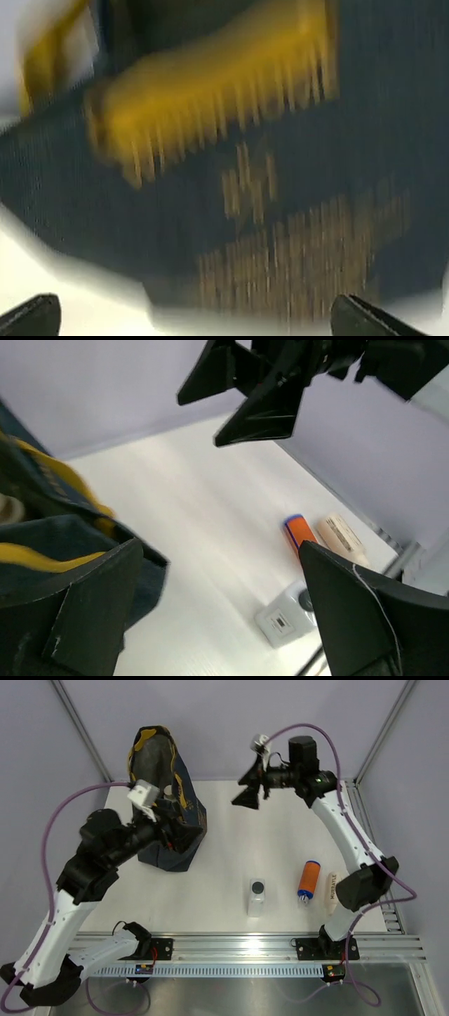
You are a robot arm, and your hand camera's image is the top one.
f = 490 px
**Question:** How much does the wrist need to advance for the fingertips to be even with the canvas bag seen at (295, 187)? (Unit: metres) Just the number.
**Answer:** 0.15

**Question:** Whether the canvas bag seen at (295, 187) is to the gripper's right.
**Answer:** Yes

